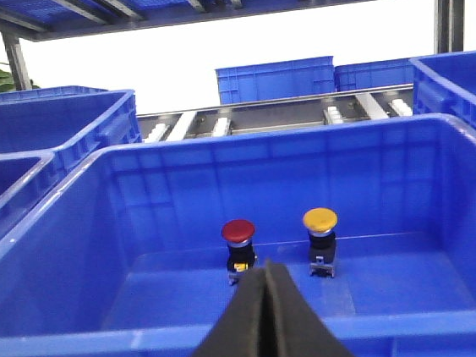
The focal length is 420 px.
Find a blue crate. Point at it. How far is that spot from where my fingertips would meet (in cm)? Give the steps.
Where the fingertips would meet: at (267, 297), depth ≈ 11.7 cm
Blue crate: at (305, 76), depth ≈ 151.4 cm
Forward = object depth - fingertip depth = 151.4 - 11.7 = 139.7 cm
Right of the fingertips ≈ 17.4 cm
Down from the fingertips ≈ -41.9 cm
Straight-line distance = √(forward² + right² + down²) = √(139.7² + 17.4² + (-41.9)²) = 146.9 cm
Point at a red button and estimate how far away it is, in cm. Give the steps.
Position in the image: (238, 231)
Opposite edges: (221, 233), (254, 228)
Size in pixels = √((254 - 221)² + (233 - 228)²) = 33 px
Real size ≈ 3.8 cm
Distance from the camera = focal length × real size / size in pixels = 420 × 3.8 / 33 = 48.4 cm
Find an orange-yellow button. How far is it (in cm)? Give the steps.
Position in the image: (320, 220)
Opposite edges: (303, 220), (336, 220)
Size in pixels = 336 - 303 = 33 px
Real size ≈ 3.8 cm
Distance from the camera = focal length × real size / size in pixels = 420 × 3.8 / 33 = 48.4 cm
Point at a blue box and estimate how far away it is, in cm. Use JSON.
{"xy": [371, 74], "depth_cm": 182.1}
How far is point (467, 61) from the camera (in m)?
0.779
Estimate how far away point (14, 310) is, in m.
0.328
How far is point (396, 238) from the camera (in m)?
0.547
